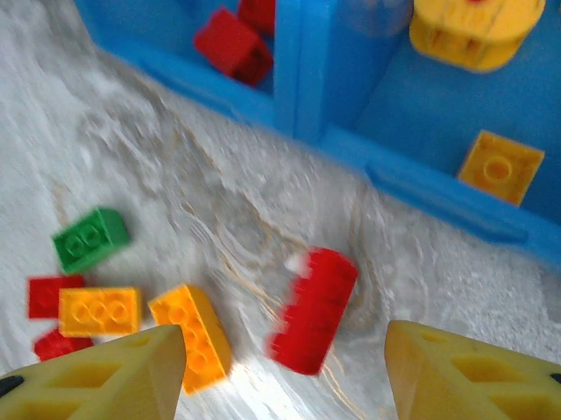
If the orange-yellow brick seen at x=186, y=306 were picked up and set down at the bright blue tray seen at x=400, y=115, it would have traveled across the image to the right.
Since the bright blue tray seen at x=400, y=115 won't move, the rectangular red block seen at x=44, y=289 must go to the right in the image to meet it.
Sliding the bright blue tray seen at x=400, y=115 over to the rectangular red block seen at x=44, y=289 would move it in the image in this vertical direction: down.
